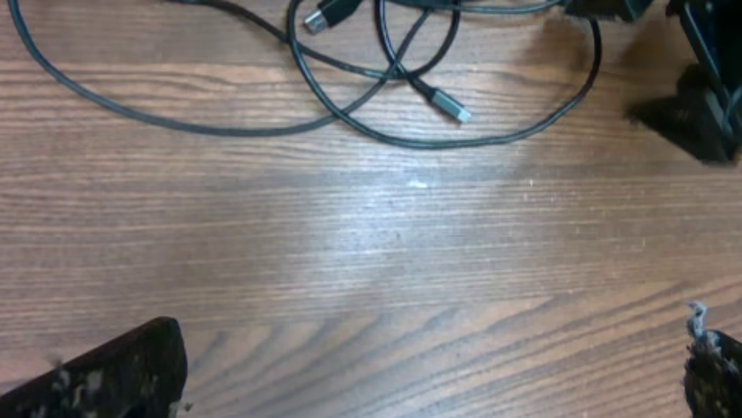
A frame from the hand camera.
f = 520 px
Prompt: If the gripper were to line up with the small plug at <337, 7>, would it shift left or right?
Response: left

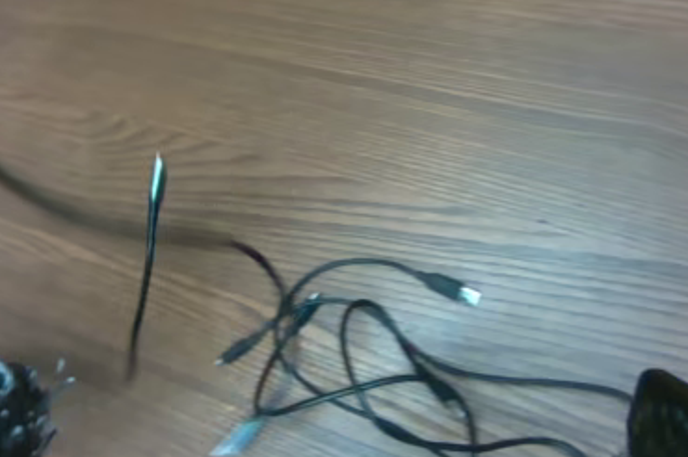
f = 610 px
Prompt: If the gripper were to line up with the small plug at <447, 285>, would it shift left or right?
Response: right

